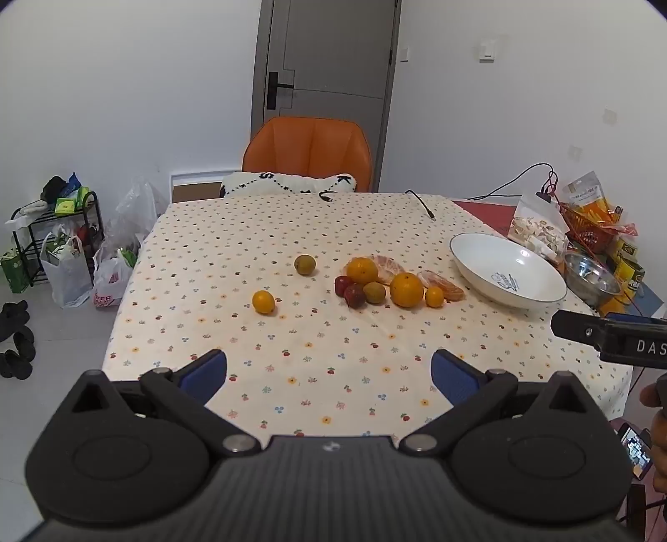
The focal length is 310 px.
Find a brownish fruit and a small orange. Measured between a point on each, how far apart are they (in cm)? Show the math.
Brownish fruit: at (341, 283), depth ≈ 37.3 cm
Small orange: at (406, 288), depth ≈ 35.9 cm
Offset across the image ≈ 7.7 cm
Depth offset = 37.3 − 35.9 = 1.4 cm
Distance = √(offset across the image² + depth offset²) = √(7.7² + 1.4²) = 7.8 cm
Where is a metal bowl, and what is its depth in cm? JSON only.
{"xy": [591, 288], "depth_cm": 39.2}
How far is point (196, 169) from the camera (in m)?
1.670
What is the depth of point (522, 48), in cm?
81.3
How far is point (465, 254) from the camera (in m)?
0.480
